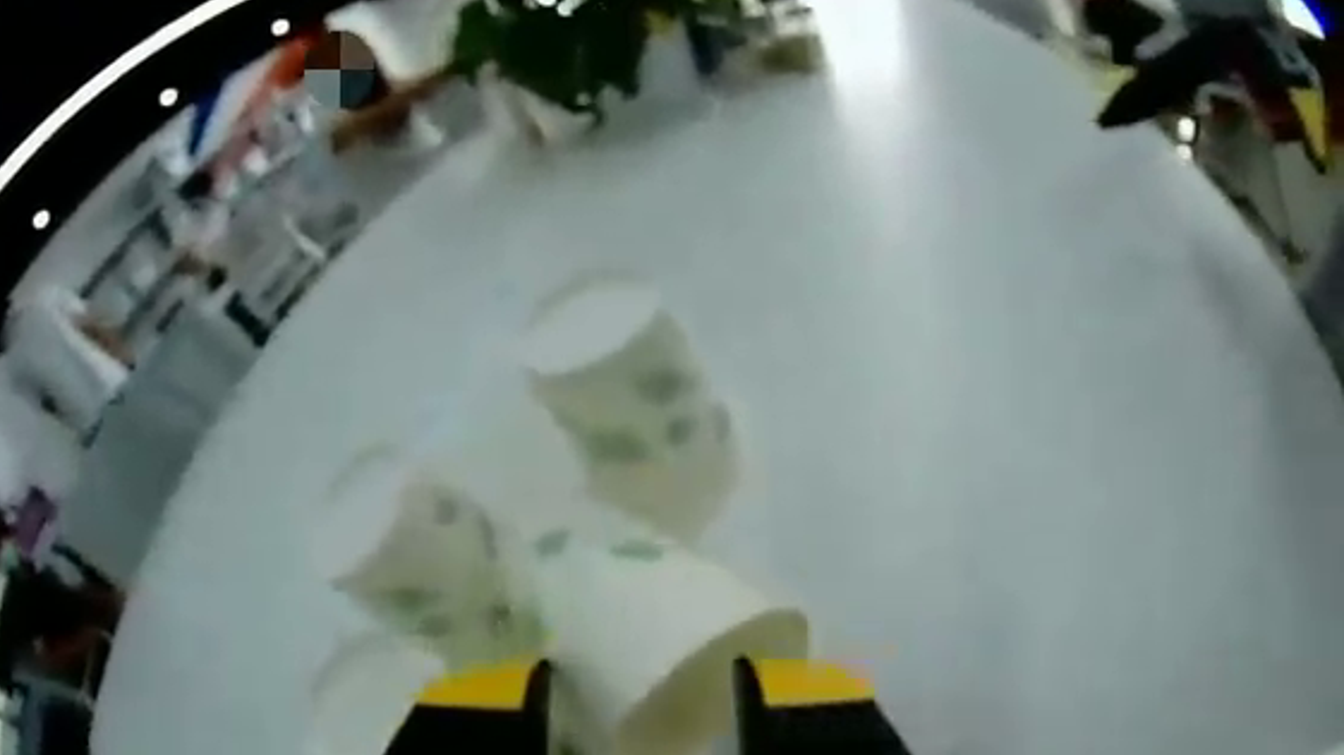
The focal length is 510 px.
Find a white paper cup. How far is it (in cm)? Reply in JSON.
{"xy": [612, 367], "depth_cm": 14.6}
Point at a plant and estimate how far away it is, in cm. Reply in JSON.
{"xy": [564, 15], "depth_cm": 37.9}
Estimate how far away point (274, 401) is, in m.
0.496
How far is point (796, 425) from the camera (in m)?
0.205
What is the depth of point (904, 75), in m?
0.398
